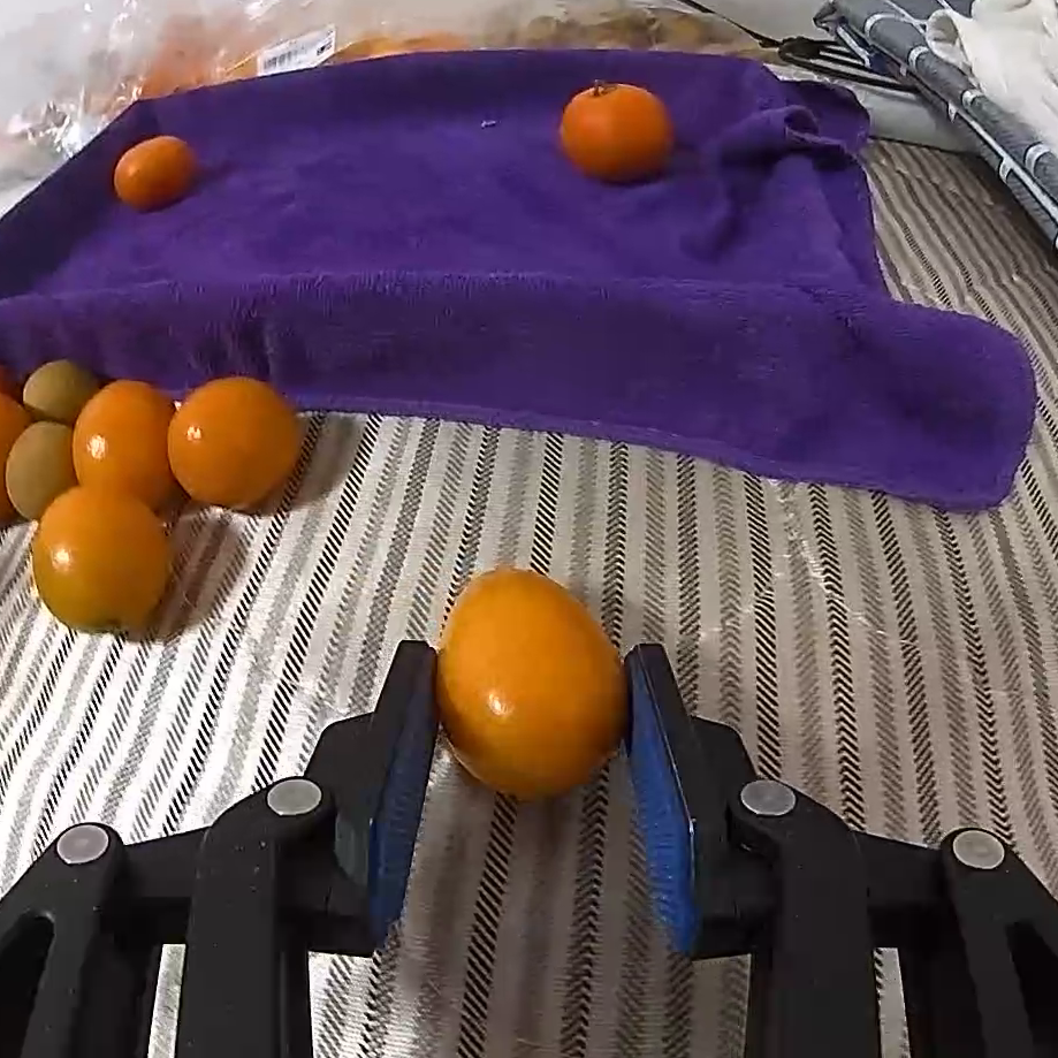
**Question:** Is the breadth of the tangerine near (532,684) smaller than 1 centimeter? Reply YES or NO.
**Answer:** NO.

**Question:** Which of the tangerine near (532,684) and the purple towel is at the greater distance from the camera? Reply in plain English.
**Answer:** The purple towel.

